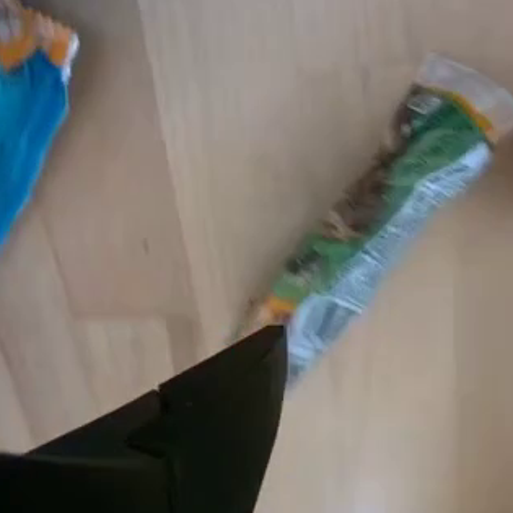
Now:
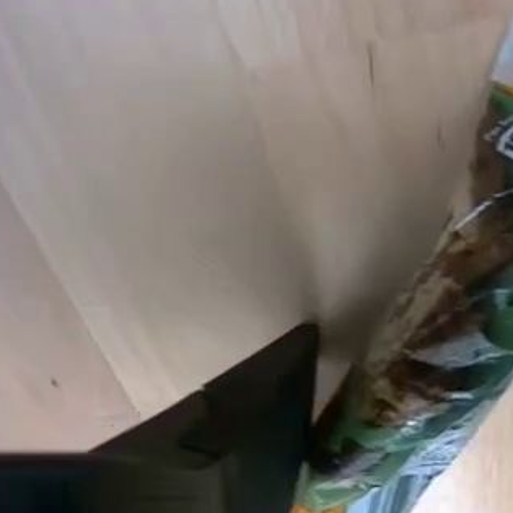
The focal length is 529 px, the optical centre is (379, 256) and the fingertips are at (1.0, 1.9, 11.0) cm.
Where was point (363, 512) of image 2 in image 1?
[305, 313]
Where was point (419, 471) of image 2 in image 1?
[343, 304]
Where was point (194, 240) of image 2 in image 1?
[260, 166]
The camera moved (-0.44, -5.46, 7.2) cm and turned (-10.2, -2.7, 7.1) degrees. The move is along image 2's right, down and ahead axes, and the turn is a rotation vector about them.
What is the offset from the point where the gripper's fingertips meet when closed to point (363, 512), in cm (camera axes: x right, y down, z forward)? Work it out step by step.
Match in image 1: (305, 313)
Lens distortion: small
Corrected for the turn = (305, 313) rotated by (10.2, 2.7, -7.1) degrees = (332, 226)
Disparity in y = 226 - 512 = -286 px
Pixels from centre = 226 - 256 = -30 px
Depth = (focal length * move down - pixels from centre * move ahead) / disparity = (529 * (-5.46) - (-30) * 7.2) / (-286) = (-2888.34 - (-216)) / (-286) = -2672.34 / (-286) = 9.3 cm
Right of the camera = (x - centre x) * depth / focal length = (363 - 379) * 9.3 / 529 = -0.3 cm
Down from the camera = (y - centre y) * depth / focal length = (512 - 256) * 9.3 / 529 = 4.5 cm
From the fingertips = (right, down, depth) - fingertips = (-0.3, 4.5, 9.3) - (1.0, 1.9, 11.0) = (-1.3, 2.6, -1.7) cm
Between the fingers? no
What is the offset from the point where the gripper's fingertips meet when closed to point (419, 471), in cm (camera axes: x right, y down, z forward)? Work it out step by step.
Match in image 1: (343, 304)
Lens distortion: small
Corrected for the turn = (343, 304) rotated by (10.2, 2.7, -7.1) degrees = (368, 212)
Disparity in y = 212 - 471 = -259 px
Pixels from centre = 212 - 256 = -44 px
Depth = (focal length * move down - pixels from centre * move ahead) / disparity = (529 * (-5.46) - (-44) * 7.2) / (-259) = (-2888.34 - (-316.8)) / (-259) = -2571.54 / (-259) = 9.9 cm
Right of the camera = (x - centre x) * depth / focal length = (419 - 379) * 9.9 / 529 = 0.7 cm
Down from the camera = (y - centre y) * depth / focal length = (471 - 256) * 9.9 / 529 = 4.0 cm
From the fingertips = (right, down, depth) - fingertips = (0.7, 4.0, 9.9) - (1.0, 1.9, 11.0) = (-0.3, 2.1, -1.1) cm
Between the fingers? maybe
